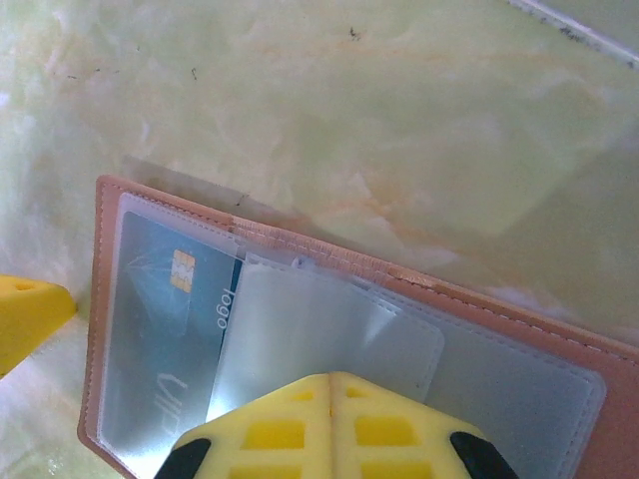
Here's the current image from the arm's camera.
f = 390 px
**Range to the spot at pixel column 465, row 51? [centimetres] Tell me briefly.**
Maybe 7.9 centimeters.

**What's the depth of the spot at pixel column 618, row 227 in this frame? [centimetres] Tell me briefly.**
6.9 centimeters.

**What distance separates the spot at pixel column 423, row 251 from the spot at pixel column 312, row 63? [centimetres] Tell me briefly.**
Close to 5.4 centimeters.

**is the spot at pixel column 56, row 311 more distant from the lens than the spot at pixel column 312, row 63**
yes

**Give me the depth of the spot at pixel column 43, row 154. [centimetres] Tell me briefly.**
Roughly 16.4 centimeters.

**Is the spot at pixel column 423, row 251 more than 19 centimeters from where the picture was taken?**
no

